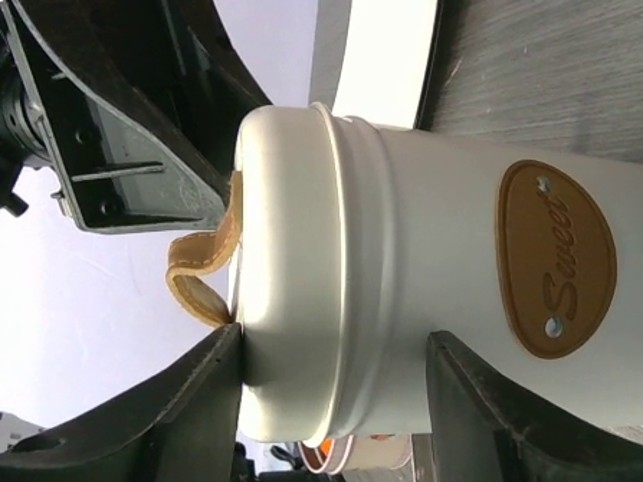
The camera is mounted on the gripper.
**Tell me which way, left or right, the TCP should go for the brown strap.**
Left, as far as I can tell.

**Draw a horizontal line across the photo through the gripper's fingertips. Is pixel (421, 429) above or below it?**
Pixel (421, 429) appears below the gripper's fingertips in the photo.

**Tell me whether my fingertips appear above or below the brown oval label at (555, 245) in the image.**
The fingertips appear below the brown oval label at (555, 245) in the image.

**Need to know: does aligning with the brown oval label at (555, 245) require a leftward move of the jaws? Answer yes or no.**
No

